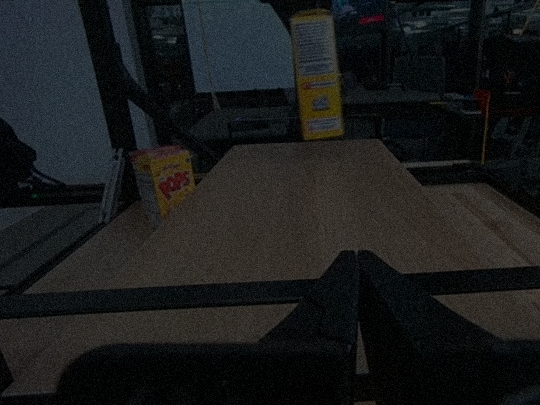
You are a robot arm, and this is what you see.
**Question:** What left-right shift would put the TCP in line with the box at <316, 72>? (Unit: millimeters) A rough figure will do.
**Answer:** Left 16 mm.

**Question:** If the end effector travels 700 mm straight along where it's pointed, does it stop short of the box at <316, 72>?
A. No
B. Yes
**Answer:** A

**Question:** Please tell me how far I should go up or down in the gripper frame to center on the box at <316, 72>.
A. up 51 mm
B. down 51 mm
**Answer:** A

